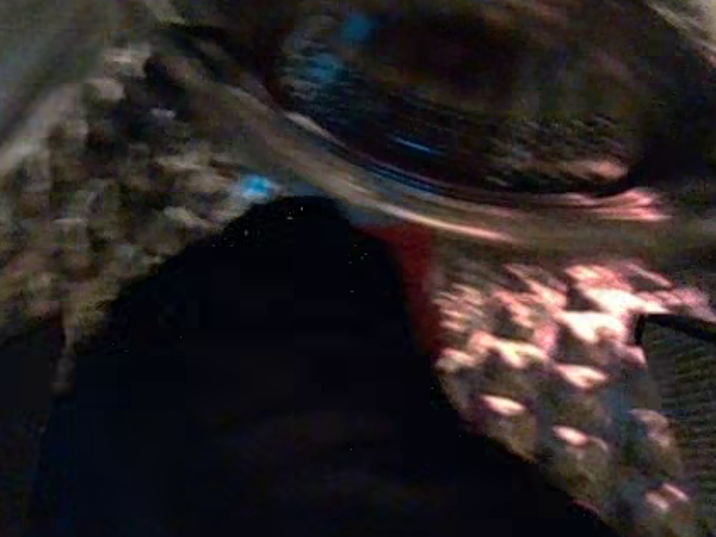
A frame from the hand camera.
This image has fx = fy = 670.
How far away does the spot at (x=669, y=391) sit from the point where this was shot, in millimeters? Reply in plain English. The camera sees the spot at (x=669, y=391) at a depth of 100 mm.
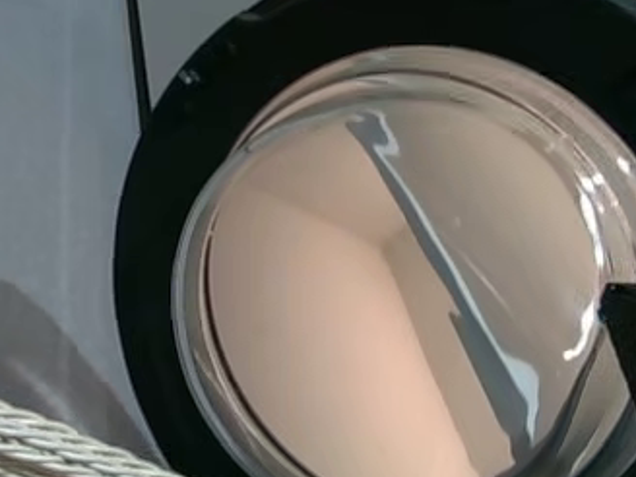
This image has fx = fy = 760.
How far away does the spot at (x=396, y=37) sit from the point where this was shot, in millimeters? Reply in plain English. The camera sees the spot at (x=396, y=37) at a depth of 455 mm.
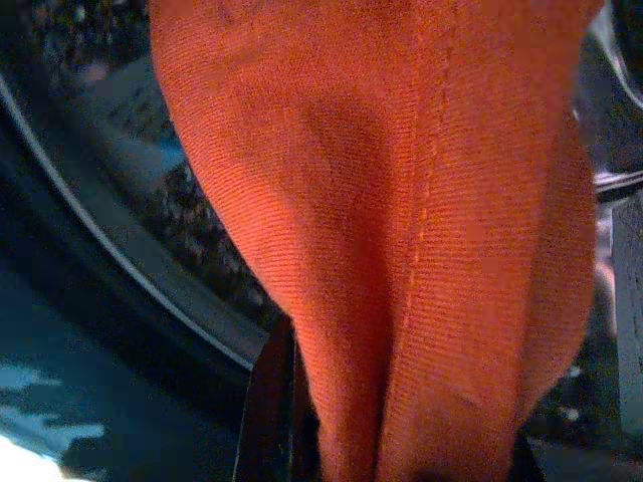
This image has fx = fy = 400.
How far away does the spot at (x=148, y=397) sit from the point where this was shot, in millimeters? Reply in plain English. The camera sees the spot at (x=148, y=397) at a depth of 168 mm.
